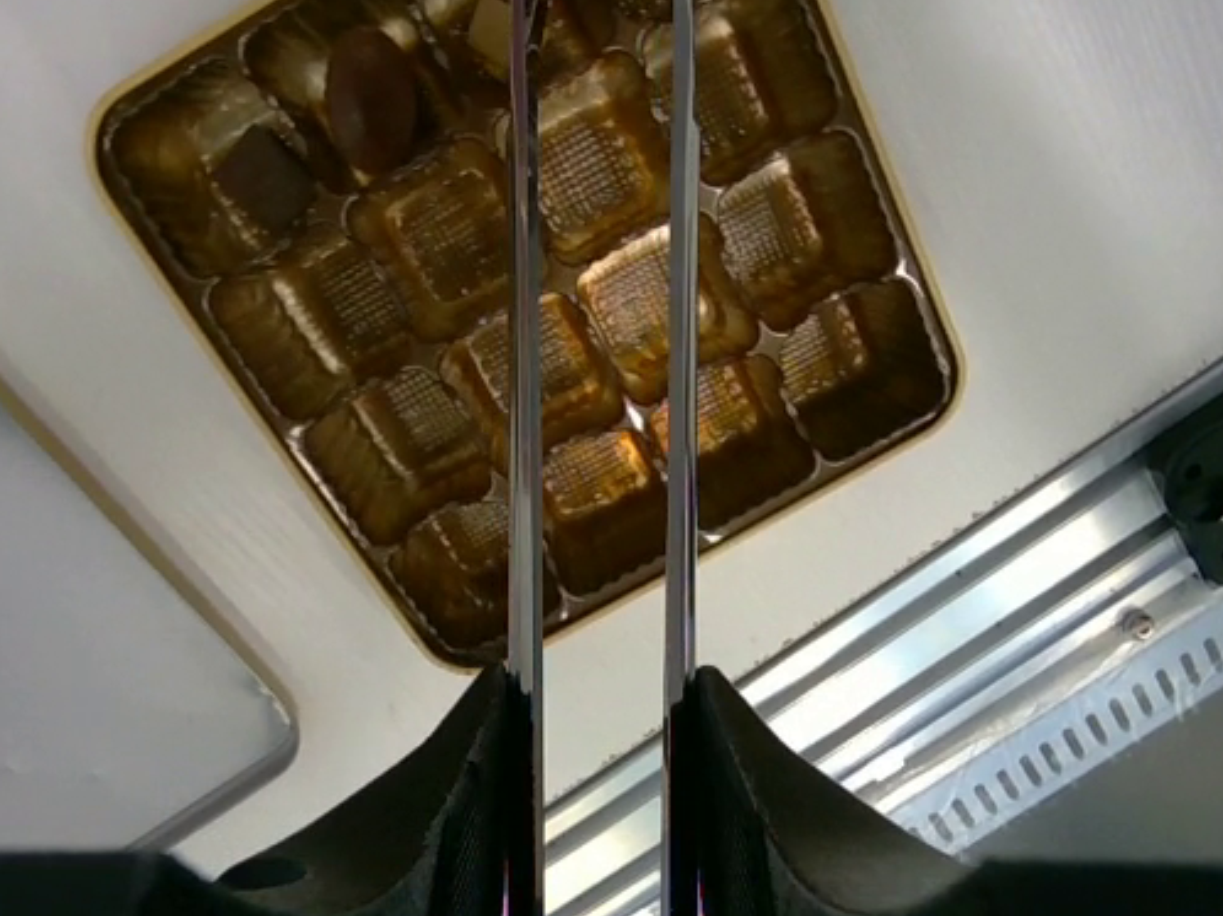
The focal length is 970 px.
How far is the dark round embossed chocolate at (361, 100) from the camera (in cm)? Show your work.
Real span ≈ 2.3 cm
Edges: (327, 100), (416, 100)
Apparent span = 416 - 327 = 89 px
Depth = focal length * real span / apparent span = 970 * 2.3 / 89 = 25.1 cm
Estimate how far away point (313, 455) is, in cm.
26.7
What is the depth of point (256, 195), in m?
0.267
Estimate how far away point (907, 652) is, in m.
0.375
